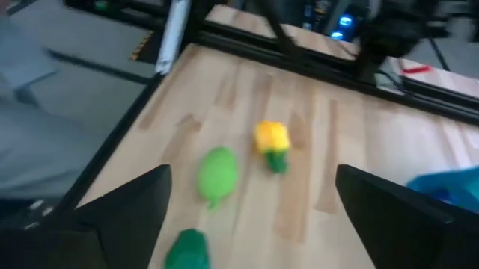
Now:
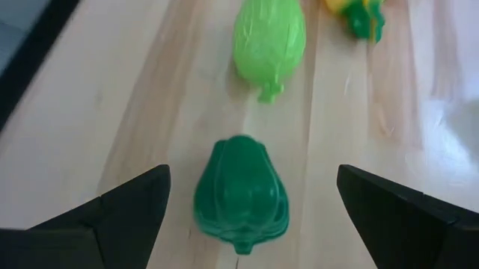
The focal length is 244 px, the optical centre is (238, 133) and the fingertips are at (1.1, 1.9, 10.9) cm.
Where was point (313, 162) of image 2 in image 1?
[236, 247]
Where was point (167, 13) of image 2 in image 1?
[167, 149]
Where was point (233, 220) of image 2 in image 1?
out of view
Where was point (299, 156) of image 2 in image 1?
[228, 242]
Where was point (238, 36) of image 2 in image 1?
[200, 174]
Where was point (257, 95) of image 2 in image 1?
[207, 205]
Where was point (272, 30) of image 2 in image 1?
[215, 174]
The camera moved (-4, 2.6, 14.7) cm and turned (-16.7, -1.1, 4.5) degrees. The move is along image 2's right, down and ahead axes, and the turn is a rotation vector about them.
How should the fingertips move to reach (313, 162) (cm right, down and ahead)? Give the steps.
Match in image 1: (236, 247)
Lens distortion: small
With the camera's turn undone = (236, 247) rotated by (16.7, 1.1, -4.5) degrees = (246, 169)
Parallax in x = 246 - 313 = -67 px
Pixels from centre = 246 - 238 = 8 px
Depth = (focal length × move right - pixels from centre × move ahead) / parallax = (244 × (-4) - 8 × 14.7) / (-67) = (-976 - 117.6) / (-67) = -1093.6 / (-67) = 16.3 cm
Right of the camera = (x - centre x) × depth / focal length = (313 - 238) × 16.3 / 244 = 5.0 cm
Down from the camera = (y - centre y) × depth / focal length = (162 - 133) × 16.3 / 244 = 1.9 cm
From the fingertips = (right, down, depth) - fingertips = (5.0, 1.9, 16.3) - (1.1, 1.9, 10.9) = (3.9, 0.0, 5.4) cm
If I closed now, would that point be between the fingertips? no
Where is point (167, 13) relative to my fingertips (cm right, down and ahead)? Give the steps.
Match in image 1: (167, 149)
Lens distortion: small
With the camera's turn undone = (167, 149) rotated by (16.7, 1.1, -4.5) degrees = (169, 83)
Parallax in y = 83 - 13 = 70 px
Pixels from centre = 83 - 133 = -50 px
Depth = (focal length × move down - pixels from centre × move ahead) / parallax = (244 × 2.6 - (-50) × 14.7) / 70 = (634.4 - (-735)) / 70 = 1369.4 / 70 = 19.6 cm
Right of the camera = (x - centre x) × depth / focal length = (167 - 238) × 19.6 / 244 = -5.7 cm
Down from the camera = (y - centre y) × depth / focal length = (13 - 133) × 19.6 / 244 = -9.6 cm
From the fingertips = (right, down, depth) - fingertips = (-5.7, -9.6, 19.6) - (1.1, 1.9, 10.9) = (-6.8, -11.5, 8.7) cm
If I closed now, would that point be between the fingertips? no
